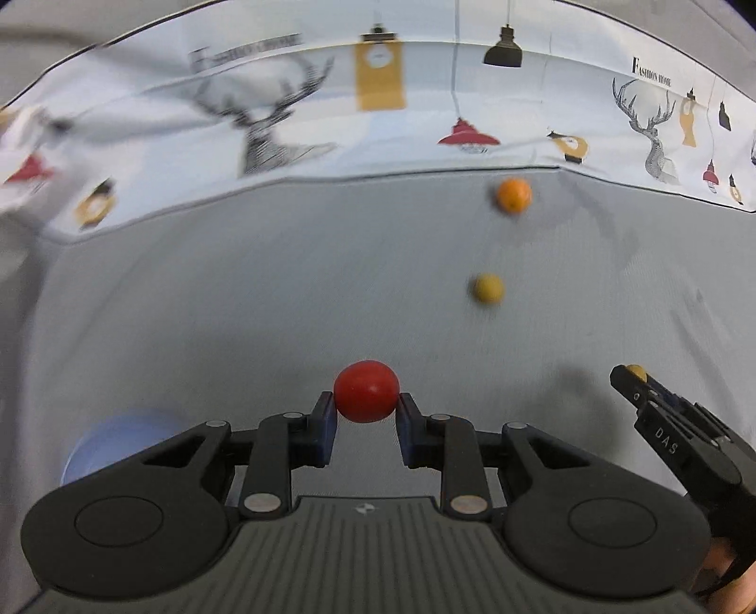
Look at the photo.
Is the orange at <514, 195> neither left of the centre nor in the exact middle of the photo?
yes
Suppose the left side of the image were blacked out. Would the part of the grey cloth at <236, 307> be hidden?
yes
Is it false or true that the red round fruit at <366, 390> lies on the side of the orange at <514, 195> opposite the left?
false
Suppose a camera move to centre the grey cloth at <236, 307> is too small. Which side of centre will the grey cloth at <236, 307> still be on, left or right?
left
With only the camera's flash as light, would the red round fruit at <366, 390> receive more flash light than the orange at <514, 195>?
yes
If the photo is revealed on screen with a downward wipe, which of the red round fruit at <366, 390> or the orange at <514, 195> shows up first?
the orange
